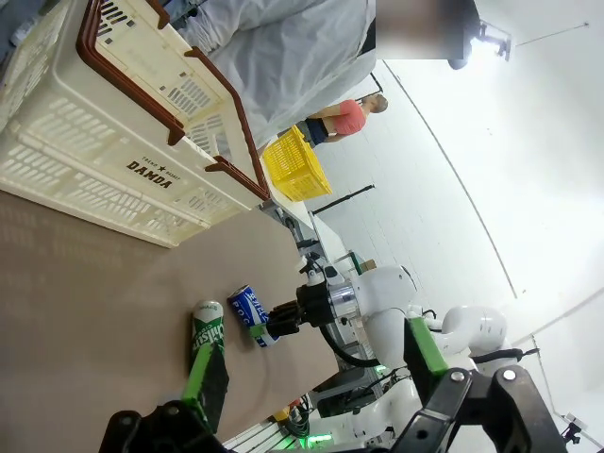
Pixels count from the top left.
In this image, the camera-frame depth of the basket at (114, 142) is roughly 305 millimeters.
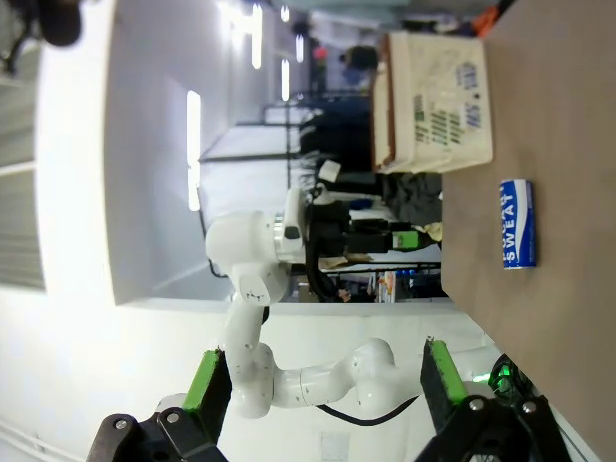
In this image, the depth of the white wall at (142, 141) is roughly 2138 millimeters.
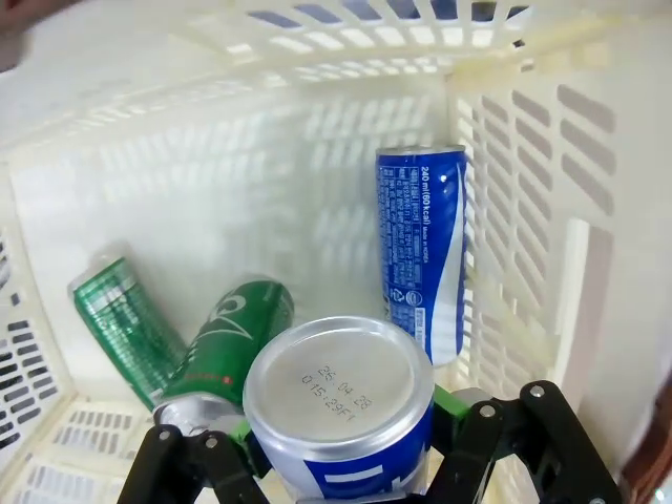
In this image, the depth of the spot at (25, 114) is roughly 108 millimeters.
